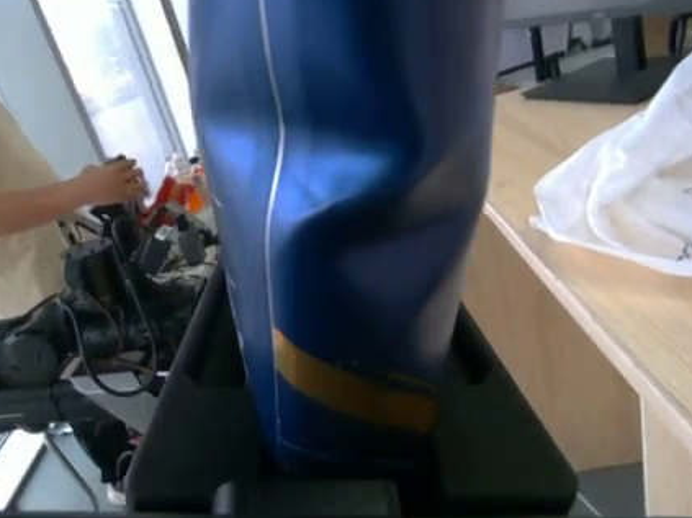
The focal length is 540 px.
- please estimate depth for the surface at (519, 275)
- 1182mm
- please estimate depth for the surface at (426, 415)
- 72mm
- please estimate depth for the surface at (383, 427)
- 68mm
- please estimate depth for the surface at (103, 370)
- 548mm
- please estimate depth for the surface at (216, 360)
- 83mm
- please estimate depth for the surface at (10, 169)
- 1155mm
